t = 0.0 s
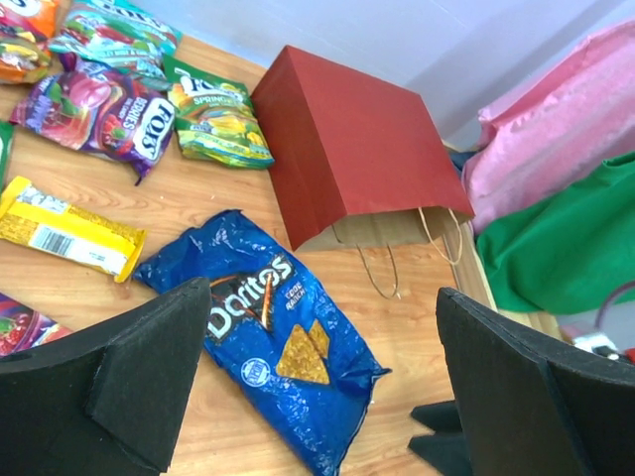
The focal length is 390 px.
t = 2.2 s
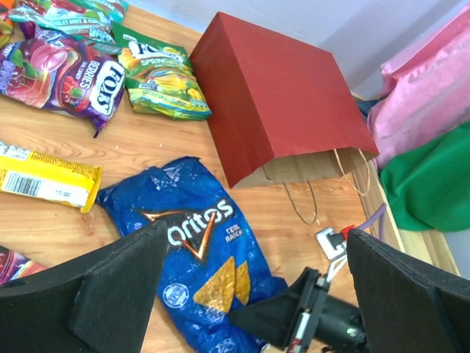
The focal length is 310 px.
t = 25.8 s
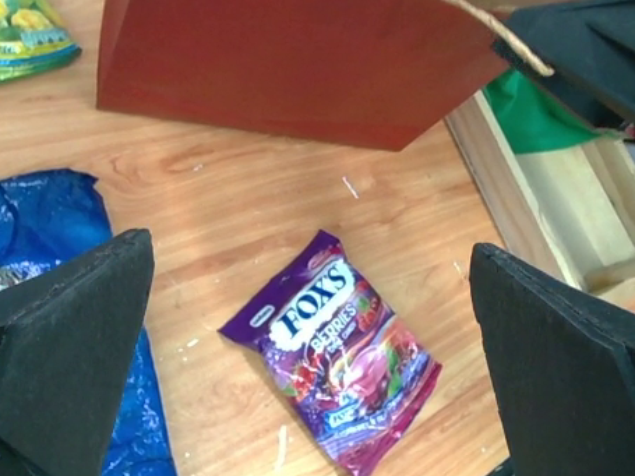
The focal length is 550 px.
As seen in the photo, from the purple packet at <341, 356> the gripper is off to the left.
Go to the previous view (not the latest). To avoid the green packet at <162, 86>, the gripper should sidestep right.
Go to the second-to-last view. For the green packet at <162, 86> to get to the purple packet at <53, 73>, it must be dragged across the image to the left.
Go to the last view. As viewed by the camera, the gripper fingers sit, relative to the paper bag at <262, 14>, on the right.
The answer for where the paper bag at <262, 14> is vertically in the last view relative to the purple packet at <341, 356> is up.
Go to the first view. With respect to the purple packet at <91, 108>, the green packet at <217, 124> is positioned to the right in the frame.
